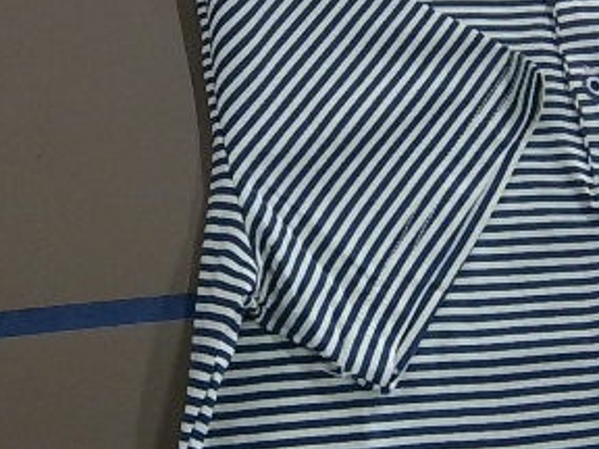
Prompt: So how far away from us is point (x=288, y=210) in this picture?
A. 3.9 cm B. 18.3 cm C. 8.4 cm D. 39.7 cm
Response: D

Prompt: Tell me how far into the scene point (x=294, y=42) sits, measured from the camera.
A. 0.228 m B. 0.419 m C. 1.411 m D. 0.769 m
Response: B

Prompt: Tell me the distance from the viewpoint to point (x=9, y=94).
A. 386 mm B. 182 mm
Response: A

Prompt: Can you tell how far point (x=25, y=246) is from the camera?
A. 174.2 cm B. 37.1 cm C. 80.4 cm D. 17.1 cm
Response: B

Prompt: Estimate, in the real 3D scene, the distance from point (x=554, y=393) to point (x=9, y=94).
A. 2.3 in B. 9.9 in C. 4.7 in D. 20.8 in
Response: B

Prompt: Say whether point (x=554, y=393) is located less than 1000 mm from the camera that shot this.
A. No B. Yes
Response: B

